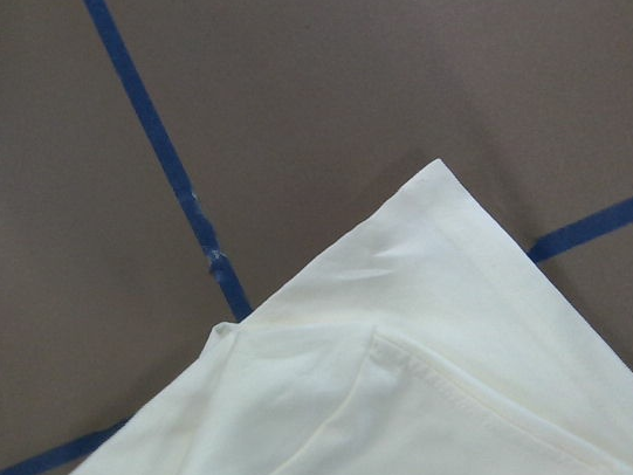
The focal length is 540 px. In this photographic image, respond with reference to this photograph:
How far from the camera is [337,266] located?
9.86 inches

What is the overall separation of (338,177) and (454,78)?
68 millimetres

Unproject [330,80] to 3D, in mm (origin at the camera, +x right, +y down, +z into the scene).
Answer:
(7, -73, 251)

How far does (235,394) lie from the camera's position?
9.99 inches

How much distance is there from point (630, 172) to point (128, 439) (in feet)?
0.86

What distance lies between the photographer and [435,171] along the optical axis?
239 millimetres

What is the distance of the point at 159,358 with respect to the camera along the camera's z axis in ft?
0.90

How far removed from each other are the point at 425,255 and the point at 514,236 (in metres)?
0.04

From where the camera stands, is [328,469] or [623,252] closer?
[623,252]

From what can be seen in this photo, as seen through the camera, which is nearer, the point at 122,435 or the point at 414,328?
the point at 414,328

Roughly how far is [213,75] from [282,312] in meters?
0.12

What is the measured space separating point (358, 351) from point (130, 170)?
0.14 meters

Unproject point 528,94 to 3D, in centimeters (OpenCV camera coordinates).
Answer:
(9.2, -6.2, 23.5)

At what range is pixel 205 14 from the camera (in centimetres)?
26.1

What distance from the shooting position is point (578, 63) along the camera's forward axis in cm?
23.0

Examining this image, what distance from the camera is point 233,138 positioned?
26.2 centimetres

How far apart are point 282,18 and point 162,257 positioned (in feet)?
0.43

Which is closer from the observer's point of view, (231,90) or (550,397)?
(550,397)

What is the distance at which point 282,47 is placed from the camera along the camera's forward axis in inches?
10.02

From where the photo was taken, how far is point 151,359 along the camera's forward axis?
0.28 meters

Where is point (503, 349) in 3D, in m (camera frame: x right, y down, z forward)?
(0.083, 0.049, 0.240)
